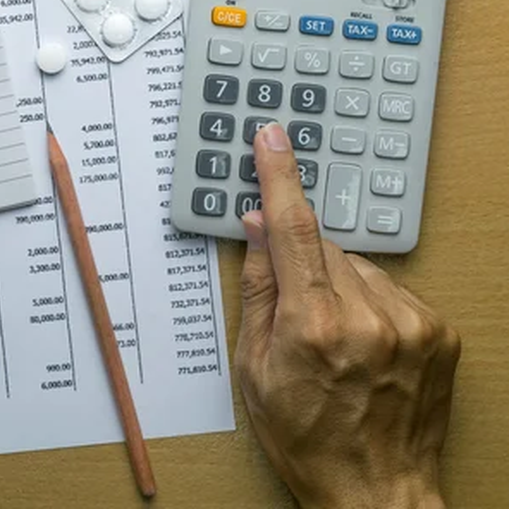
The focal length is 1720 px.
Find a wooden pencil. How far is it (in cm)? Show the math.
Pixel: (98, 313)
Endpoints: (47, 124), (150, 496)
Span in the image = √((150 − 47)² + (496 − 124)²) = 386 px
Actual span ≈ 16.4 cm
Distance = focal length × actual span / span in the image = 1720 × 16.4 / 386 = 73.1 cm
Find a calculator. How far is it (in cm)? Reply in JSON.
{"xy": [317, 30], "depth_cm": 72.2}
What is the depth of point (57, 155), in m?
0.732
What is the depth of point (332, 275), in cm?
71.0
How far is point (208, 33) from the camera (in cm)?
72.7
